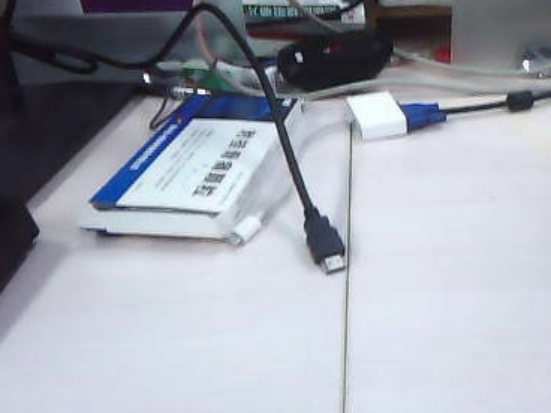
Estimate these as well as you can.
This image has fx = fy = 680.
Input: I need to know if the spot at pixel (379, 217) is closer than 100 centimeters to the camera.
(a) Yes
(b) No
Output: a
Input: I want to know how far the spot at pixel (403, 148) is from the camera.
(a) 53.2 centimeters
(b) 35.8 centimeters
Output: a
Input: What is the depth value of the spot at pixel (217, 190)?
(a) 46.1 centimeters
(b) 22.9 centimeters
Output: a
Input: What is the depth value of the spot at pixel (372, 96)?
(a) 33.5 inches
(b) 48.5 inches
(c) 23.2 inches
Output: c
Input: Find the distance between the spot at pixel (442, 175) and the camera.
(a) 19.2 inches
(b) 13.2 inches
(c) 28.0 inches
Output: a
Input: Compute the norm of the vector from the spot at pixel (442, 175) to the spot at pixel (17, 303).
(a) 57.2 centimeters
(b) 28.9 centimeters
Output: b
